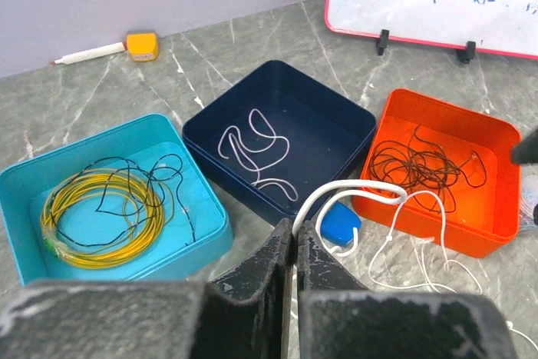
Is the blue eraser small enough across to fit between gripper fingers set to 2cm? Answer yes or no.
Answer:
No.
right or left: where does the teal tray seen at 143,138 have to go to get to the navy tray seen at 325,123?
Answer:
right
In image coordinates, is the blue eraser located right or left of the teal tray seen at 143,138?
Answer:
right
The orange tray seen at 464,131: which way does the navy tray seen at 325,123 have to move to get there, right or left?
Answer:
right
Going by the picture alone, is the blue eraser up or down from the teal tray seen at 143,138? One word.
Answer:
down
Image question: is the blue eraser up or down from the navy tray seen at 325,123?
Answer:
down
